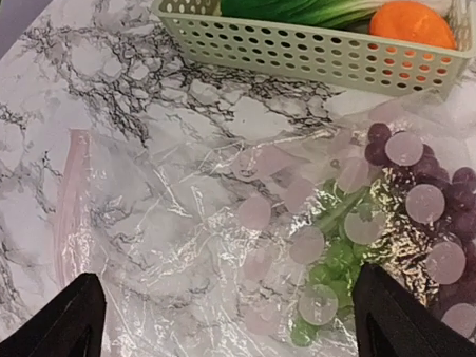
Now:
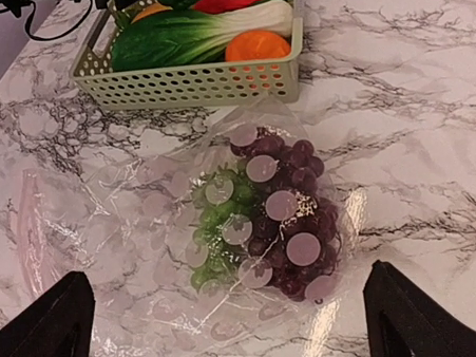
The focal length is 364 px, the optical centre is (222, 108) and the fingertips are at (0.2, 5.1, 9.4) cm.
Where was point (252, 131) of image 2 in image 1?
[416, 146]
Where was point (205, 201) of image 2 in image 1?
[341, 233]
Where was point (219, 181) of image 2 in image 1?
[365, 210]
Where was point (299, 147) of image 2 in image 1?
[463, 177]
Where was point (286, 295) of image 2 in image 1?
out of view
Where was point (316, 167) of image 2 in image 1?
out of view
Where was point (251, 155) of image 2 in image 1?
[410, 180]
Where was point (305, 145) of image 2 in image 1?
[470, 175]
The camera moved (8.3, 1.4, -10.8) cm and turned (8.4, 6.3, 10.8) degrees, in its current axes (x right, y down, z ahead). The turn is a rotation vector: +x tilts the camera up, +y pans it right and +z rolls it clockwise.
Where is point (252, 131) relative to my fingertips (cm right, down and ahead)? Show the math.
In image 1: (416, 146)
Lens distortion: too large to triangulate
Estimated depth ≈ 33.3 cm
Right of the camera = (x − centre x) × depth / focal length = (252 − 222) × 33.3 / 364 = 2.7 cm
Down from the camera = (y − centre y) × depth / focal length = (131 − 108) × 33.3 / 364 = 2.1 cm
Offset = (right, down, depth) − fingertips = (2.7, 2.1, 33.3) − (0.2, 5.1, 9.4) = (2.5, -3.0, 23.9) cm
Would the fingertips close on that exact spot? no
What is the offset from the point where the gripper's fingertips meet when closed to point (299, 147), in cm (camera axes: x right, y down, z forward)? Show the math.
In image 1: (463, 177)
Lens distortion: too large to triangulate
Estimated depth ≈ 33.2 cm
Right of the camera ≈ 7.2 cm
Down from the camera ≈ 3.6 cm
Offset = (right, down, depth) − fingertips = (7.2, 3.6, 33.2) − (0.2, 5.1, 9.4) = (7.0, -1.5, 23.8) cm
Would the fingertips close on that exact spot? no
